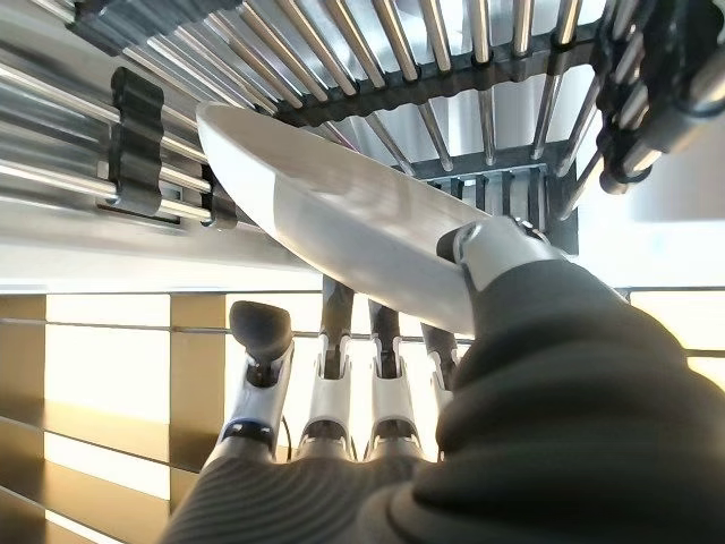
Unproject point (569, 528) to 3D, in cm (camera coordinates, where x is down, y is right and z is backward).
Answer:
(3.0, 2.6, -4.1)

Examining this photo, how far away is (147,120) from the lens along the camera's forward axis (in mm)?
142

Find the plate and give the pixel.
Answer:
(341, 217)

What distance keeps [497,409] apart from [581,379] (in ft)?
0.039

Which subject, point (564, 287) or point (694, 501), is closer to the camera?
point (694, 501)

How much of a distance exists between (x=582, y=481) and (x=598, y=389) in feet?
0.038

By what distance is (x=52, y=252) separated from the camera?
13.3cm

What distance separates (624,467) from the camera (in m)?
0.041

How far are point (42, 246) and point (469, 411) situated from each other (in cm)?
15.8

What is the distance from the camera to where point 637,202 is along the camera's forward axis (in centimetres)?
23.0

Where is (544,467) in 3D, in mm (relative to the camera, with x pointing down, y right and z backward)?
(24, 24, -44)

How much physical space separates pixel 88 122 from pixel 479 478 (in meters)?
0.165

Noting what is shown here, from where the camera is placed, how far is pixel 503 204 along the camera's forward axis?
0.791 ft

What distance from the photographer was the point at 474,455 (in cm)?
4.9

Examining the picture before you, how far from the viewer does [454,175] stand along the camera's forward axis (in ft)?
0.799

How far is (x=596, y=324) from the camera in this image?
5.2cm
